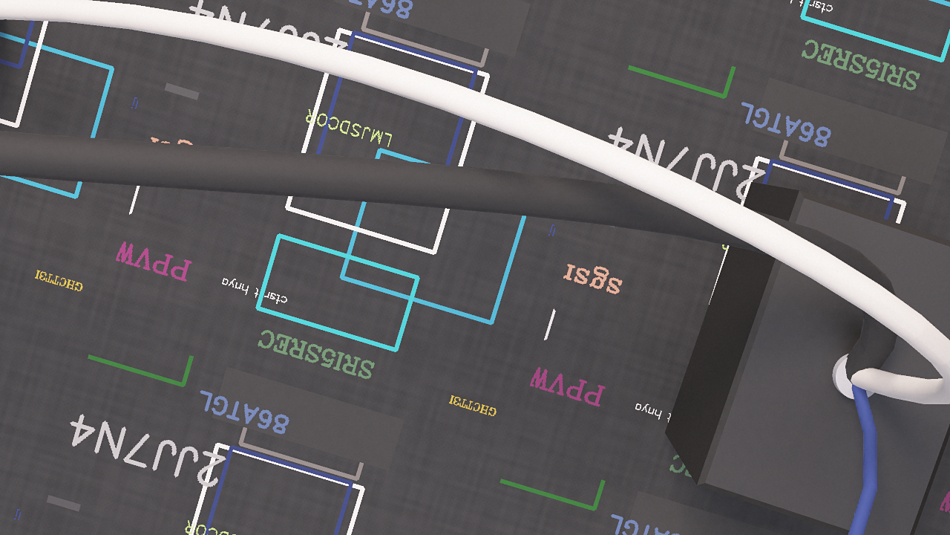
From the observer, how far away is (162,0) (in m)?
0.637

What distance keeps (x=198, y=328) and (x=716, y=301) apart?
0.680 feet

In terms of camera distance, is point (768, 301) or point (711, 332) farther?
point (711, 332)

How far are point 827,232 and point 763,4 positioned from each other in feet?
0.433

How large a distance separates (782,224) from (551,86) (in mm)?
196

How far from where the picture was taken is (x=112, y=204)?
64.4 centimetres

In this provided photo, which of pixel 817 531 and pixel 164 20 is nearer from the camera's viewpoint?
pixel 164 20

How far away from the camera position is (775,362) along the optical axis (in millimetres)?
545

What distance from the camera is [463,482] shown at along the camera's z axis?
652mm

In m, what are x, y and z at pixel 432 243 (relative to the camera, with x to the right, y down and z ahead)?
(-0.017, -0.010, 0.644)

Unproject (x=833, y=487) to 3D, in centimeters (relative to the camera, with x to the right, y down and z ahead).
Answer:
(12.3, 7.5, 54.9)

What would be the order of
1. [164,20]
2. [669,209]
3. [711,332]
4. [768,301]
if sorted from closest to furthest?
1. [669,209]
2. [164,20]
3. [768,301]
4. [711,332]

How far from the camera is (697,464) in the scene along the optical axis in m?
0.562

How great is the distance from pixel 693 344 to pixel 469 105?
0.841 feet

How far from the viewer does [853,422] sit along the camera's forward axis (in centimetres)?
54.7

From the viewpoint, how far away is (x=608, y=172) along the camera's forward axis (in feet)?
1.331

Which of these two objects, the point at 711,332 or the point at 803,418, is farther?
the point at 711,332

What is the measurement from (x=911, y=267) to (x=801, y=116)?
116 mm

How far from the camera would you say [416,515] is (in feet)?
2.145

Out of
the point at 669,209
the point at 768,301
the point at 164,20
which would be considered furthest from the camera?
the point at 768,301

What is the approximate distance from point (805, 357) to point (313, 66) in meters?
0.206

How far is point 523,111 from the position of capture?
1.358 feet

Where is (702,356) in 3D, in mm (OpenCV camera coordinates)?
(88, 34, 621)
